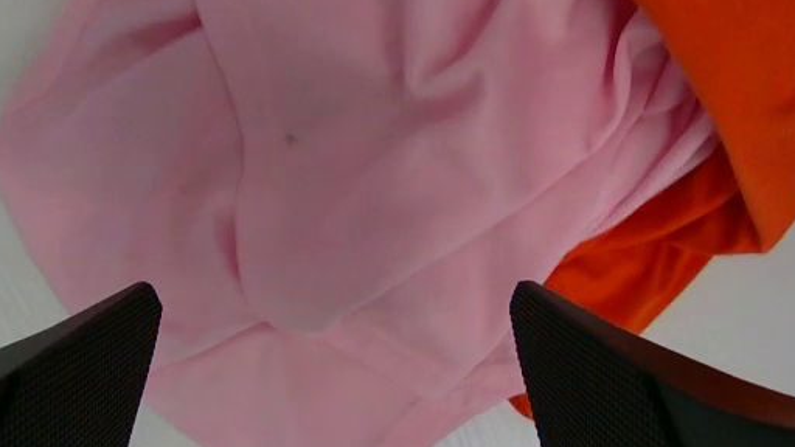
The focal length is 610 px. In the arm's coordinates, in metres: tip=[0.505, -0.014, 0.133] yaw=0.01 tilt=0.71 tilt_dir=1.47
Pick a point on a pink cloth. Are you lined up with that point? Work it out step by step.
Pink cloth: at (323, 106)
Going straight down, the gripper lands at: (315, 238)
Error right in the image ≈ 0.004 m
Error up in the image ≈ 0.048 m
Image right, in the arm's axes = (cos(yaw), sin(yaw)) = (cos(0.01), sin(0.01)) = (1.000, 0.010)
Image up, in the arm's axes = (-sin(yaw), cos(yaw)) = (-0.010, 1.000)
Move = error right × image right + error up × image up = 0.004 × (1.000, 0.010) + 0.048 × (-0.010, 1.000) = (0.004, 0.048) m
New position = tip + move = (0.505, -0.014) + (0.004, 0.048) = (0.509, 0.034) m
Length of the move = √(0.004² + 0.048²) = 0.048 m
Lined up (within 0.02 m)? 0.048 ≥ 0.02, so no
